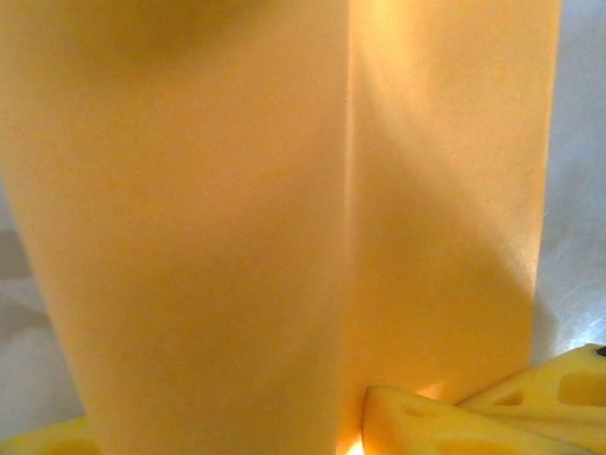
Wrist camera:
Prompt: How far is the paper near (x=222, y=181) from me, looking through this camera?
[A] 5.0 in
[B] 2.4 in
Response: [B] 2.4 in

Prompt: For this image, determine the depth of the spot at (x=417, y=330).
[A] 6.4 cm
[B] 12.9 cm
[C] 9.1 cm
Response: [C] 9.1 cm

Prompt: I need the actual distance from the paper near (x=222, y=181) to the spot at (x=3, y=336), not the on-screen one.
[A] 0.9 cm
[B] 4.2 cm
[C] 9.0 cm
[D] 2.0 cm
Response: [B] 4.2 cm

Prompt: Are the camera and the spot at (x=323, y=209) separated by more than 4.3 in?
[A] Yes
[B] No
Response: [B] No

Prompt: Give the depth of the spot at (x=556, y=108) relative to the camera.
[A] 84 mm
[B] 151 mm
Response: [A] 84 mm

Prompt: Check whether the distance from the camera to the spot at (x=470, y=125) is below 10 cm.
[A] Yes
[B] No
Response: [A] Yes

